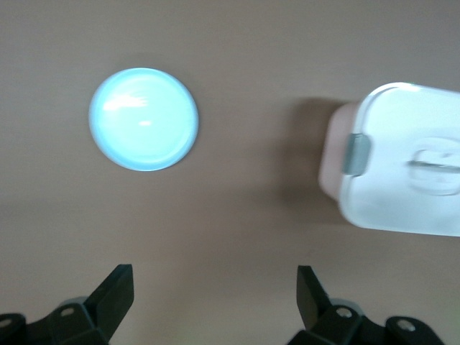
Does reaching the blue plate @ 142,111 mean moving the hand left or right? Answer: left
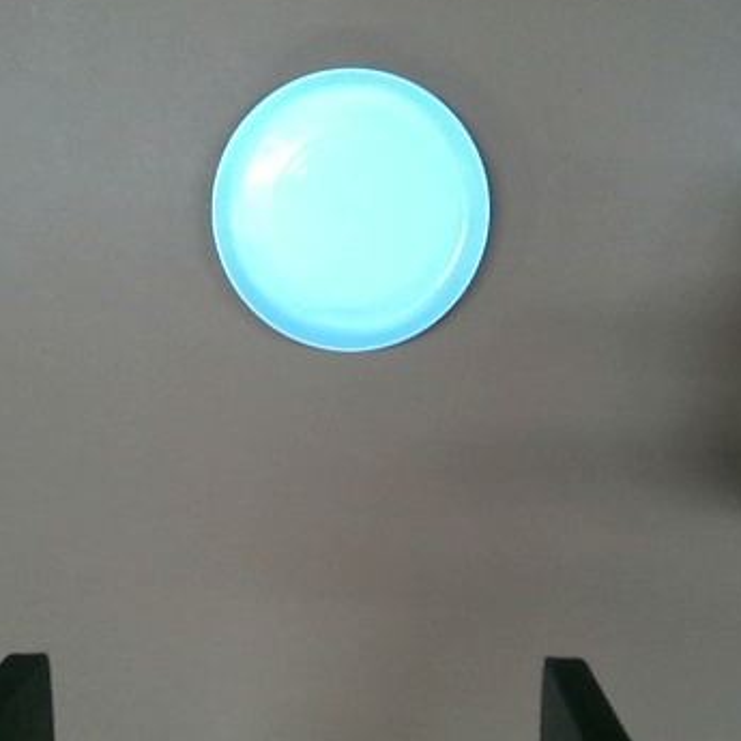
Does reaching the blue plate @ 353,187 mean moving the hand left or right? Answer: right
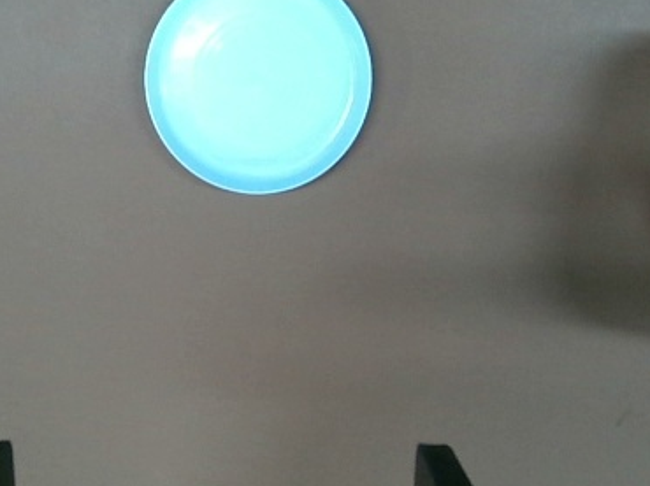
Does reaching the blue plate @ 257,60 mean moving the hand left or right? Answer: right
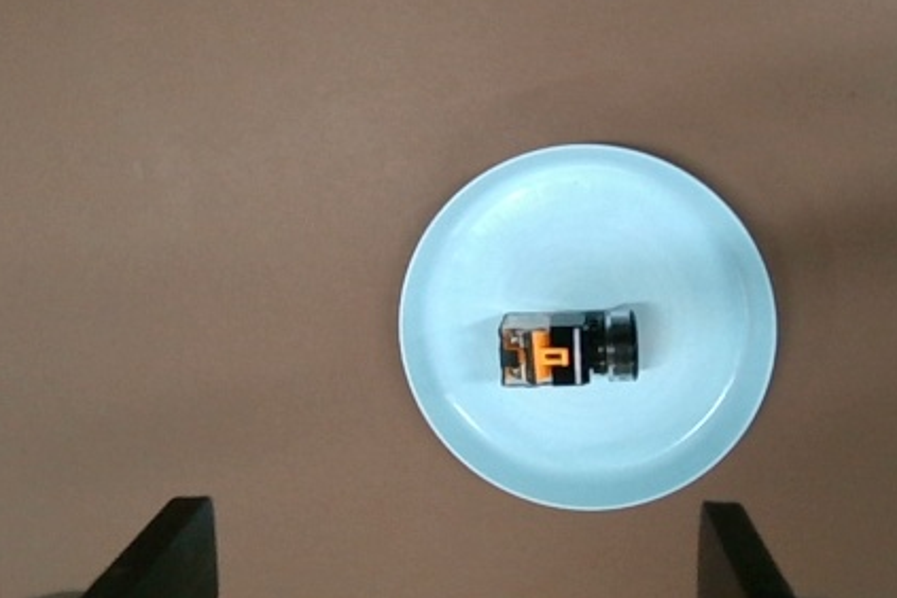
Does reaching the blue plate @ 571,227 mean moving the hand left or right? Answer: right
